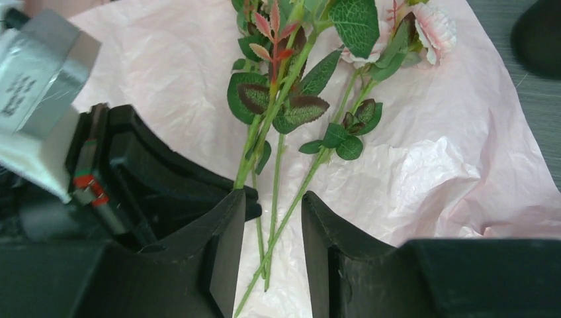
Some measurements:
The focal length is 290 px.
To line the bouquet at <396, 38> up with the gripper, the robot's other arm would have to move it in this image to the left.
With respect to the fingertips, the bloom at <435, 24> shows up on the right side of the frame.
